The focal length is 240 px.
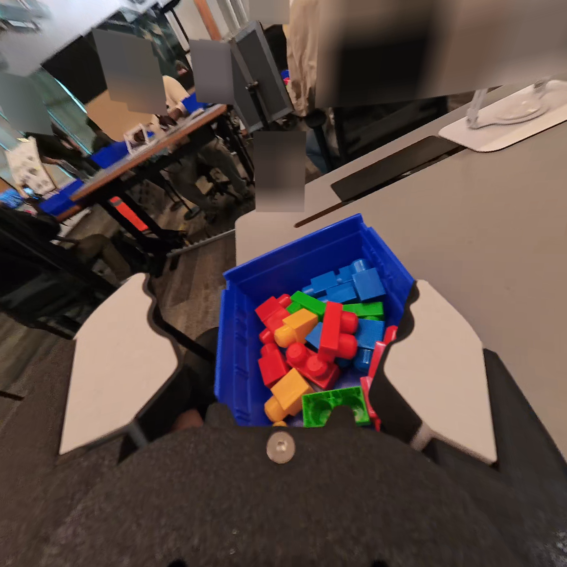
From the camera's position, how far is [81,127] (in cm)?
423.3

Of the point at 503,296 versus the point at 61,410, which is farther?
the point at 503,296

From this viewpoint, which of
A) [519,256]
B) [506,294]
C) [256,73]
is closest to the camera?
[506,294]

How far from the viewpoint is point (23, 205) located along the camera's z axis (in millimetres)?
1608

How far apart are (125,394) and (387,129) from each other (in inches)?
53.17

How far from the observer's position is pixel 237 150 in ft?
6.009

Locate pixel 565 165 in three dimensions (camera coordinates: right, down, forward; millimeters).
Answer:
(423, -177, 357)

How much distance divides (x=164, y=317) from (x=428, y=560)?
202.6cm

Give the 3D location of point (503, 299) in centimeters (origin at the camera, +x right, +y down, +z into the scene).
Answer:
(25.6, 1.9, 27.8)

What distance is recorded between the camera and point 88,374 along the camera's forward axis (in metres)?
0.067

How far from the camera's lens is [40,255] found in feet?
2.400

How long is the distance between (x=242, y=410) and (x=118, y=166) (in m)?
1.942

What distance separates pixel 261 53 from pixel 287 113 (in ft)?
0.702

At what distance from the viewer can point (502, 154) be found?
423mm

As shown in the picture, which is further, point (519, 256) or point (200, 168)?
point (200, 168)

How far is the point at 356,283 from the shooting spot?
1.006ft

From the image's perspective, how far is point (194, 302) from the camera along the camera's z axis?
178.0 centimetres
